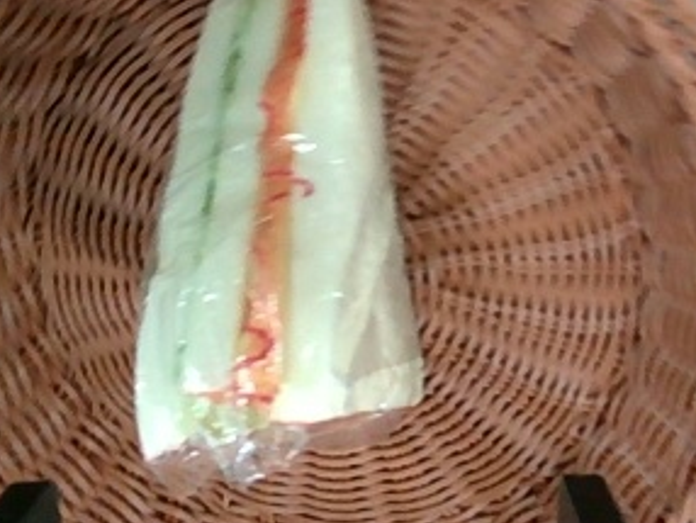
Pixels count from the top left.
Of the round reddish-brown wicker basket @ (624, 76) and the sandwich @ (271, 229), the one in front from the camera's view is the sandwich.
Taking depth into account, the sandwich @ (271, 229) and point (27, 448) are 172 mm apart.
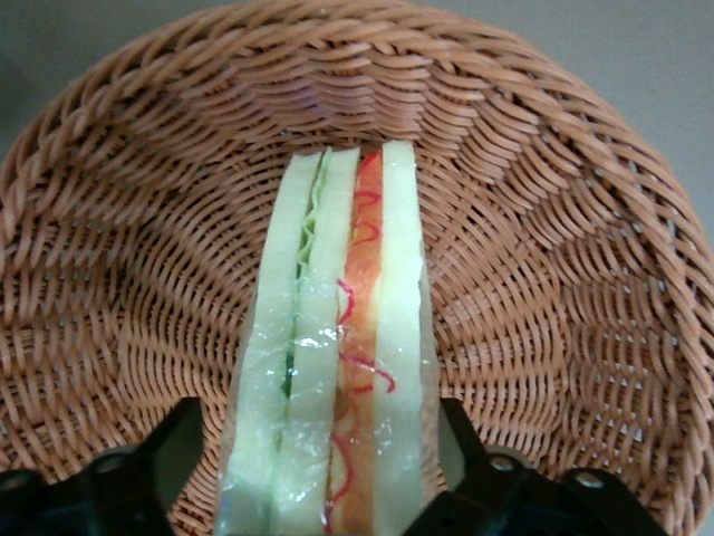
Of the round reddish-brown wicker basket @ (134, 280) and the white-bread triangular sandwich @ (335, 369), the one in front from the camera's view is the white-bread triangular sandwich.
Taking depth into account, the round reddish-brown wicker basket @ (134, 280) and point (328, 371) are 136 mm apart.
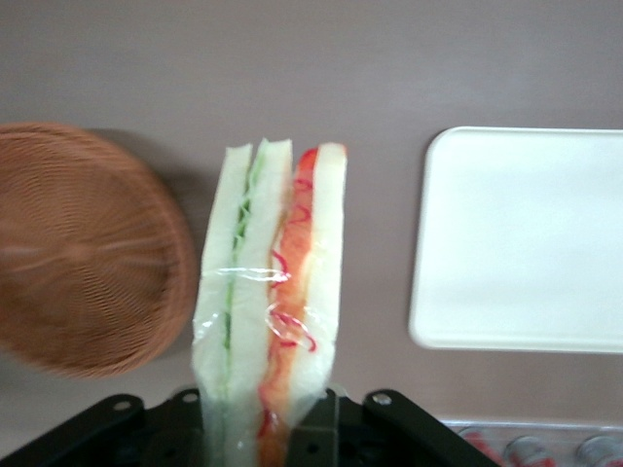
Of point (83, 328) and the sandwich @ (270, 292), the one in front from the camera's view is the sandwich @ (270, 292).
Taking depth into account, the basket @ (84, 248) and the tray @ (527, 238) are 517 mm apart.
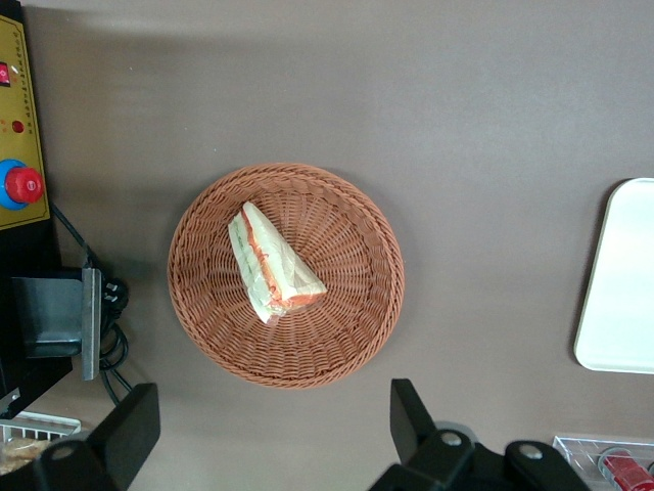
Taking depth into account, point (105, 354) and the sandwich @ (272, 262) are 327 mm apart.
